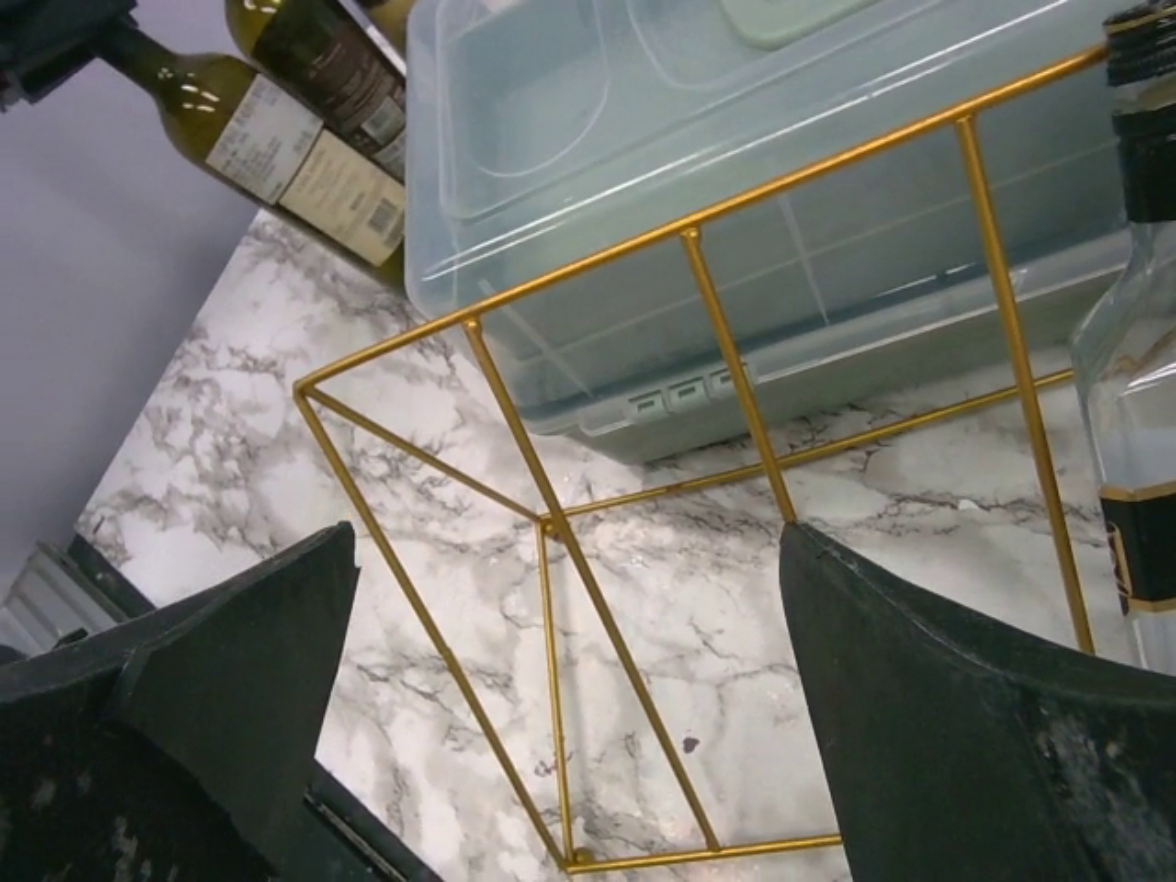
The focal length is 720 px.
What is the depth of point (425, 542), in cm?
50.4
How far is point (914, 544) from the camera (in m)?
0.362
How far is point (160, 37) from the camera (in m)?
0.678
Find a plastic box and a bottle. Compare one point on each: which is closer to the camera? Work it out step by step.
Plastic box: at (577, 124), depth ≈ 26.5 cm
Bottle: at (230, 120), depth ≈ 44.1 cm
Depths: 26.5 < 44.1
Closer to the camera: plastic box
